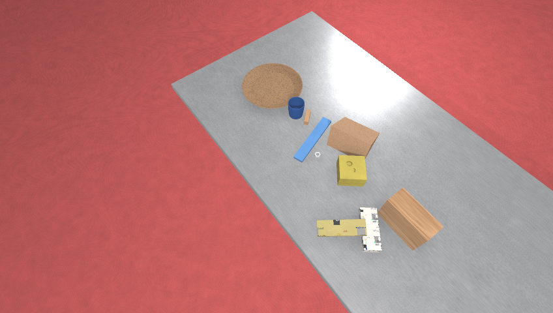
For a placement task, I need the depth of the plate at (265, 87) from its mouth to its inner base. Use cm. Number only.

1.5

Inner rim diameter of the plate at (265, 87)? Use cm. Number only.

20.3

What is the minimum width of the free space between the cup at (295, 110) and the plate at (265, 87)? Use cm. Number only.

0.7

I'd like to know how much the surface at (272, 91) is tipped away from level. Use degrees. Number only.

0

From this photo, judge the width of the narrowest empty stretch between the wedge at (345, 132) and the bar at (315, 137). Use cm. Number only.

2.8

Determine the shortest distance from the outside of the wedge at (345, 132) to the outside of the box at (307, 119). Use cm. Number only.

8.6

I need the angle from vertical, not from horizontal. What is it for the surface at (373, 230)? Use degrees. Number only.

90

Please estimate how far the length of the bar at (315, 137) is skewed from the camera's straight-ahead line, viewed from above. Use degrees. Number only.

36

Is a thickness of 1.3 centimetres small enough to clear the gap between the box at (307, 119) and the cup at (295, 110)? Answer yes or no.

no

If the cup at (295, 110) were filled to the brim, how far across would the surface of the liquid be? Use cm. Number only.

4.9

